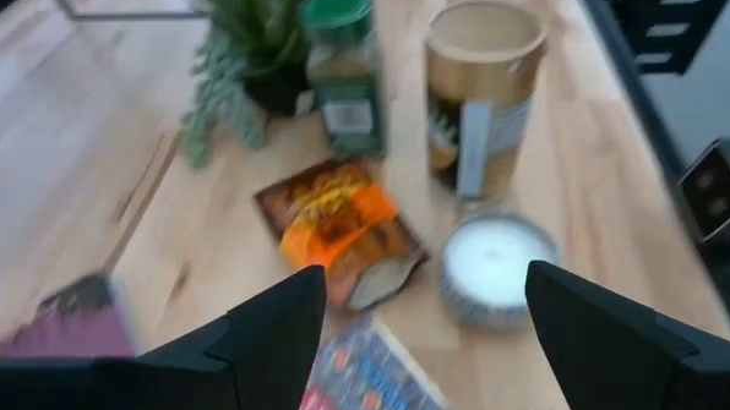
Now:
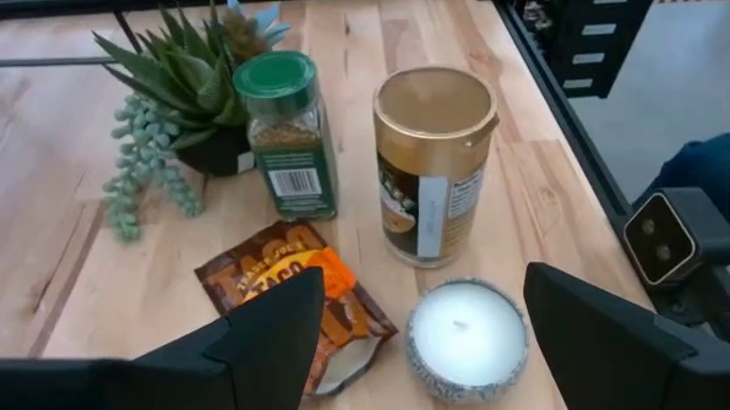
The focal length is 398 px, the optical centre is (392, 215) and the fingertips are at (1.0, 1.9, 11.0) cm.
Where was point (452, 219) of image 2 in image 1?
[493, 155]
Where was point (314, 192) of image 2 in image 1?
[365, 127]
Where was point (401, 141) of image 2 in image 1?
[448, 69]
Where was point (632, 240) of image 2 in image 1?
[687, 194]
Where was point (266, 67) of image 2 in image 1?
out of view
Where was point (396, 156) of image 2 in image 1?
[442, 82]
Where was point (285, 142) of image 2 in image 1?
[342, 74]
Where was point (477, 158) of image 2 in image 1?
[522, 91]
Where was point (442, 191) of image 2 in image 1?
[485, 122]
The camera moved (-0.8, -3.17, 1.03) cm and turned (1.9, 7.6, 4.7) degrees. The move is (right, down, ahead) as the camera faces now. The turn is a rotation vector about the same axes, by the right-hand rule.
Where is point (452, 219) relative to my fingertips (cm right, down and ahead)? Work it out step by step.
Match in image 1: (493, 155)
Lens distortion: small
Without the rotation = (493, 155) rotated by (-1.9, -7.6, -4.7) degrees = (434, 164)
Parallax in y = 164 − 219 = -55 px
Pixels from centre = 164 − 215 = -51 px
Depth = (focal length × move down − pixels from centre × move ahead) / parallax = (398 × (-3.17) − (-51) × 1.03) / (-55) = (-1261.66 − (-52.53)) / (-55) = -1209.13 / (-55) = 22.0 cm
Right of the camera = (x − centre x) × depth / focal length = (452 − 392) × 22.0 / 398 = 3.3 cm
Down from the camera = (y − centre y) × depth / focal length = (219 − 215) × 22.0 / 398 = 0.2 cm
Offset = (right, down, depth) − fingertips = (3.3, 0.2, 22.0) − (1.0, 1.9, 11.0) = (2.3, -1.7, 11.0) cm
Would closing now pinch that exact spot? no
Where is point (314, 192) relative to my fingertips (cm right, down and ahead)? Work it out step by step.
Match in image 1: (365, 127)
Lens distortion: small
Without the rotation = (365, 127) rotated by (-1.9, -7.6, -4.7) degrees = (305, 144)
Parallax in y = 144 − 192 = -48 px
Pixels from centre = 144 − 215 = -71 px
Depth = (focal length × move down − pixels from centre × move ahead) / parallax = (398 × (-3.17) − (-71) × 1.03) / (-48) = (-1261.66 − (-73.13)) / (-48) = -1188.53 / (-48) = 24.8 cm
Right of the camera = (x − centre x) × depth / focal length = (314 − 392) × 24.8 / 398 = -4.9 cm
Down from the camera = (y − centre y) × depth / focal length = (192 − 215) × 24.8 / 398 = -1.4 cm
Offset = (right, down, depth) − fingertips = (-4.9, -1.4, 24.8) − (1.0, 1.9, 11.0) = (-5.9, -3.3, 13.8) cm
Would closing now pinch that exact spot? no
